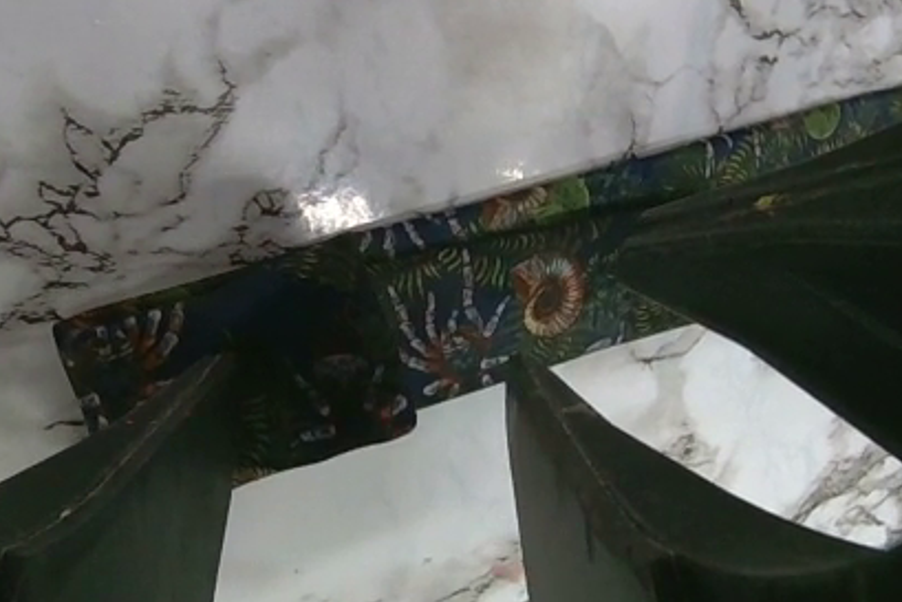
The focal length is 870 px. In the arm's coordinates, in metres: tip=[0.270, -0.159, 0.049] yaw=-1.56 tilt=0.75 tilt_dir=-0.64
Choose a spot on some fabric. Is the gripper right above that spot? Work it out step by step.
Fabric: at (367, 325)
Going straight down, the gripper lands at: (311, 332)
Offset right in the picture ≈ 0.013 m
Offset up in the picture ≈ -0.001 m
Picture right, in the arm's axes = (cos(yaw), sin(yaw)) = (cos(-1.56), sin(-1.56)) = (0.011, -1.000)
Picture up, in the arm's axes = (-sin(yaw), cos(yaw)) = (1.000, 0.011)
Move = offset right · picture right + offset up · picture up = 0.013 · (0.011, -1.000) + (-0.001) · (1.000, 0.011) = (-0.001, -0.013) m
New position = tip + move = (0.270, -0.159) + (-0.001, -0.013) = (0.269, -0.172) m
Distance to move = √((-0.001)² + (-0.013)²) = 0.013 m
Lined up (within 0.02 m)? 0.013 < 0.02, so yes
